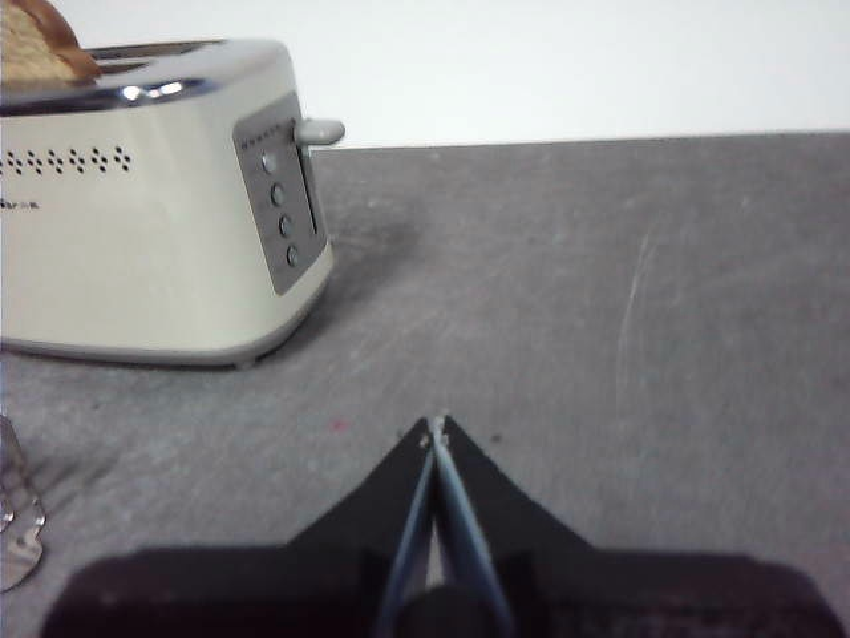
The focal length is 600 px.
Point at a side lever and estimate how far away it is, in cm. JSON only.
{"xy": [320, 130], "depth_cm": 37.4}
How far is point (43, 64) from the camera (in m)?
0.32
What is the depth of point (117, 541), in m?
0.28
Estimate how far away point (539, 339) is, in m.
0.39
